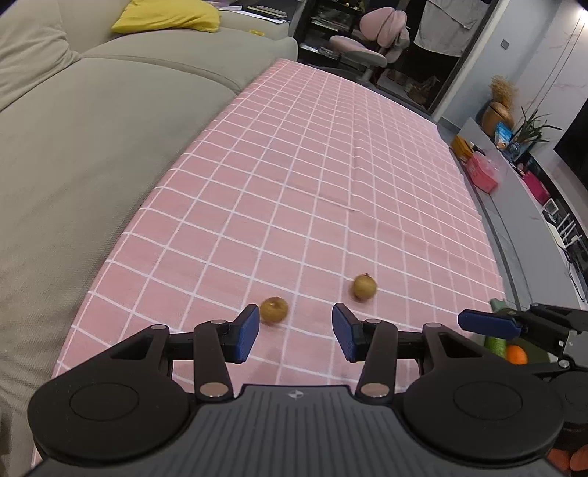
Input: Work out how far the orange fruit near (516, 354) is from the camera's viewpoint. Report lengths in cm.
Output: 24.5 centimeters
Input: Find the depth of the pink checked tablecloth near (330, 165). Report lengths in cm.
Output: 43.6 centimeters
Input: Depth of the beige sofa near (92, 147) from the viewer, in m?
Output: 0.298 meters
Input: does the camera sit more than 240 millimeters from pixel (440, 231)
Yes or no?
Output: yes
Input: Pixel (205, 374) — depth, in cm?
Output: 6.7 centimeters
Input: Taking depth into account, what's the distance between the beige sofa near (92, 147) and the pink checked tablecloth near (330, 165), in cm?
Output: 38.0 centimeters
